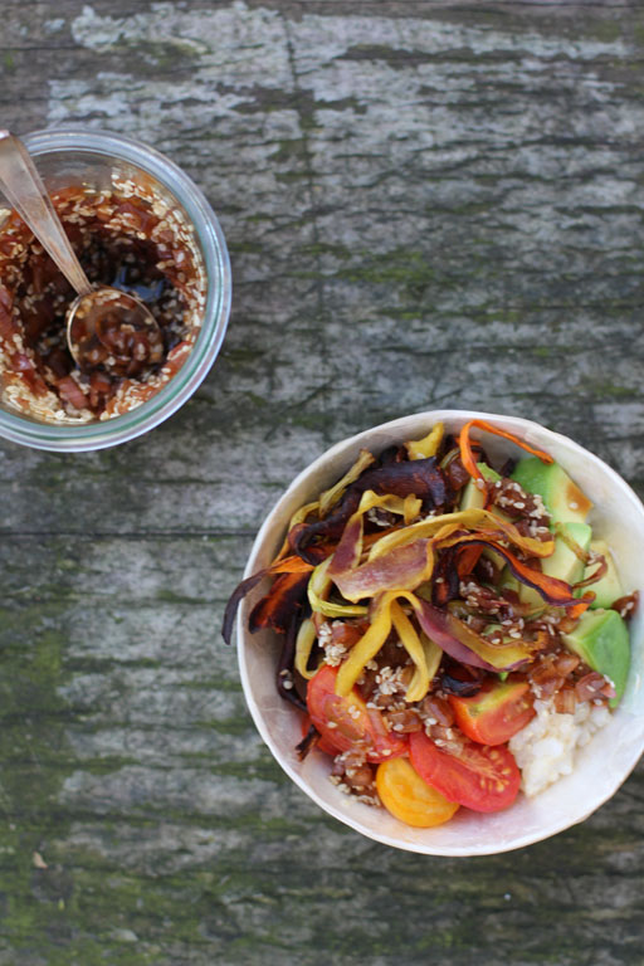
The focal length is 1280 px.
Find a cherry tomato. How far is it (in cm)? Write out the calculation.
Pixel: (468, 772)
Edges: (409, 752), (517, 790)
Size in pixels = √((517 - 409)² + (790 - 752)²) = 114 px
Physical size ≈ 3.7 cm
Distance = focal length · physical size / size in pixels = 1280 · 3.7 / 114 = 41.5 cm
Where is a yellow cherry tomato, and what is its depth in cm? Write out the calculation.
Pixel: (411, 795)
Edges: (377, 769), (447, 820)
Size in pixels = √((447 - 377)² + (820 - 769)²) = 87 px
Physical size ≈ 2.8 cm
Distance = focal length · physical size / size in pixels = 1280 · 2.8 / 87 = 41.2 cm
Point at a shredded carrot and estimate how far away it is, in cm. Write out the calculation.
Pixel: (498, 433)
Edges: (459, 444), (551, 457)
Size in pixels = √((551 - 459)² + (457 - 444)²) = 93 px
Physical size ≈ 2.9 cm
Distance = focal length · physical size / size in pixels = 1280 · 2.9 / 93 = 39.9 cm
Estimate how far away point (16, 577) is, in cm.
48.7
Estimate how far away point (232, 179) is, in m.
0.480
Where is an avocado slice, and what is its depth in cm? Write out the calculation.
Pixel: (603, 647)
Edges: (586, 610), (623, 693)
Size in pixels = √((623 - 586)² + (693 - 610)²) = 91 px
Physical size ≈ 2.9 cm
Distance = focal length · physical size / size in pixels = 1280 · 2.9 / 91 = 40.8 cm
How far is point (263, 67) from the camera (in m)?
0.480
